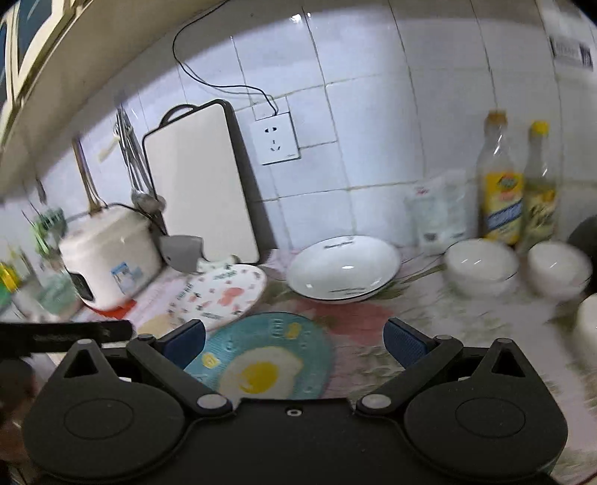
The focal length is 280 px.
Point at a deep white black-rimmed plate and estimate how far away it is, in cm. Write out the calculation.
Position in the image: (343, 267)
Endpoints: (285, 274), (400, 264)
Size in the image = √((400 − 285)² + (274 − 264)²) = 115 px
True size ≈ 19.6 cm
Distance from the camera = focal length × true size / size in the image = 280 × 19.6 / 115 = 47.7 cm
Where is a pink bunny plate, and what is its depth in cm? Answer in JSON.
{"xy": [220, 295], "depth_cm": 53.2}
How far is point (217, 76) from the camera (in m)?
0.461
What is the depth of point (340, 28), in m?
0.350
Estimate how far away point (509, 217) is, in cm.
36.5
